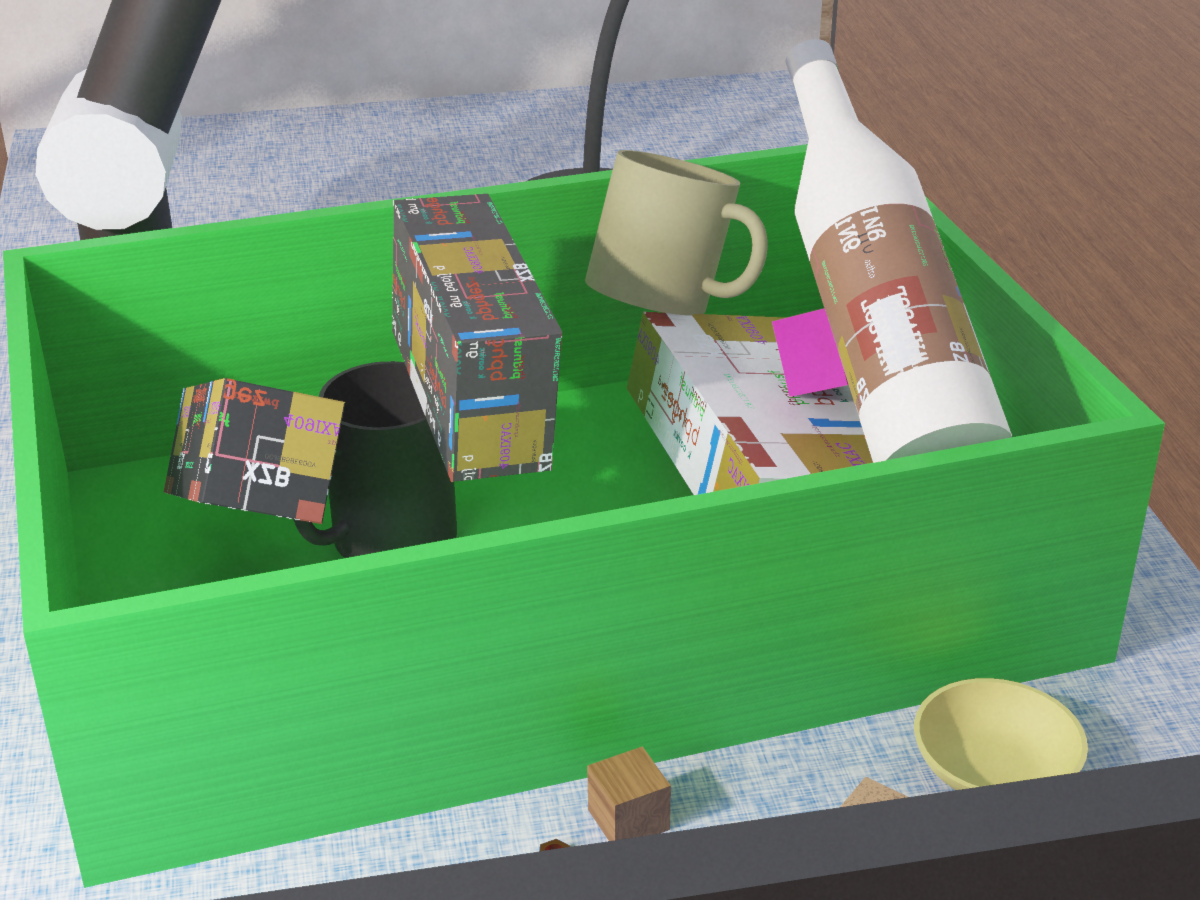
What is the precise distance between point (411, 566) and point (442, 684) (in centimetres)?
8.0

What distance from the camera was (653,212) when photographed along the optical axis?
1.139 metres

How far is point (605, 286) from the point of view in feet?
3.818

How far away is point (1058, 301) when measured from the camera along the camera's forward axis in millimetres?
3052

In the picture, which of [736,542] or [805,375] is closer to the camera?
[736,542]

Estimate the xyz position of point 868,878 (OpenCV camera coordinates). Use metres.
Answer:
(0.062, 0.099, 0.406)

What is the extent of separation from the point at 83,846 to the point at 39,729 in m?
0.135

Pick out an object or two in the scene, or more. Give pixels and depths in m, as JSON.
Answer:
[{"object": "bowl", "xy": [997, 734], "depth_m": 0.996}, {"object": "mug", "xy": [669, 235], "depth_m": 1.142}]

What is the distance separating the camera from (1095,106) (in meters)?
3.762

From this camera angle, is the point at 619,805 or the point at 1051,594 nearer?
the point at 619,805

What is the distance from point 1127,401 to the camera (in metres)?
0.978

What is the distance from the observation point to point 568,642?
3.006 ft

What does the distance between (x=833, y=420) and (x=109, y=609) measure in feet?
1.489

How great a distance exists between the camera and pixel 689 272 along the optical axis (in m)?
1.155

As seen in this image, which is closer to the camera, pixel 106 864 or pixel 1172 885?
pixel 1172 885

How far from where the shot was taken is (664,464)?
122.4 centimetres

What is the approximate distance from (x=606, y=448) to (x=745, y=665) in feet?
1.020

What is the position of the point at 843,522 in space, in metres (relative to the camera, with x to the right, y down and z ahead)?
(0.128, 0.038, 0.928)
